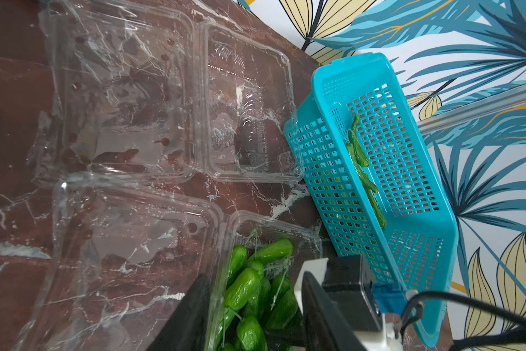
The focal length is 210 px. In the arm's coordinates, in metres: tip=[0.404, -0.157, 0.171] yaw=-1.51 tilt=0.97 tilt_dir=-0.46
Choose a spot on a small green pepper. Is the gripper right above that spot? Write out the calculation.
Small green pepper: at (249, 331)
Going straight down, the gripper lands at: (164, 257)
Offset right in the picture ≈ 0.070 m
Offset up in the picture ≈ -0.058 m
Picture right, in the arm's axes = (cos(yaw), sin(yaw)) = (cos(-1.51), sin(-1.51)) = (0.061, -0.998)
Picture up, in the arm's axes = (-sin(yaw), cos(yaw)) = (0.998, 0.061)
Move = offset right × picture right + offset up × picture up = 0.070 × (0.061, -0.998) + (-0.058) × (0.998, 0.061) = (-0.054, -0.073) m
New position = tip + move = (0.404, -0.157) + (-0.054, -0.073) = (0.350, -0.230) m
Distance to move = √((-0.054)² + (-0.073)²) = 0.091 m
Lined up (within 0.02 m)? 0.091 ≥ 0.02, so no
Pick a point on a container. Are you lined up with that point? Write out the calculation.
Container: at (249, 104)
Going straight down, the gripper lands at: (164, 257)
Offset right in the picture ≈ 0.096 m
Offset up in the picture ≈ 0.197 m
Picture right, in the arm's axes = (cos(yaw), sin(yaw)) = (cos(-1.51), sin(-1.51)) = (0.061, -0.998)
Picture up, in the arm's axes = (-sin(yaw), cos(yaw)) = (0.998, 0.061)
Move = offset right × picture right + offset up × picture up = 0.096 × (0.061, -0.998) + 0.197 × (0.998, 0.061) = (0.202, -0.084) m
New position = tip + move = (0.404, -0.157) + (0.202, -0.084) = (0.606, -0.241) m
Distance to move = √(0.202² + (-0.084)²) = 0.219 m
Lined up (within 0.02 m)? 0.219 ≥ 0.02, so no
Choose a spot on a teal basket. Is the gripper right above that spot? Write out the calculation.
Teal basket: at (409, 254)
Going straight down, the gripper lands at: (164, 257)
Offset right in the picture ≈ 0.406 m
Offset up in the picture ≈ -0.009 m
Picture right, in the arm's axes = (cos(yaw), sin(yaw)) = (cos(-1.51), sin(-1.51)) = (0.061, -0.998)
Picture up, in the arm's axes = (-sin(yaw), cos(yaw)) = (0.998, 0.061)
Move = offset right × picture right + offset up × picture up = 0.406 × (0.061, -0.998) + (-0.009) × (0.998, 0.061) = (0.016, -0.406) m
New position = tip + move = (0.404, -0.157) + (0.016, -0.406) = (0.420, -0.563) m
Distance to move = √(0.016² + (-0.406)²) = 0.406 m
Lined up (within 0.02 m)? 0.406 ≥ 0.02, so no
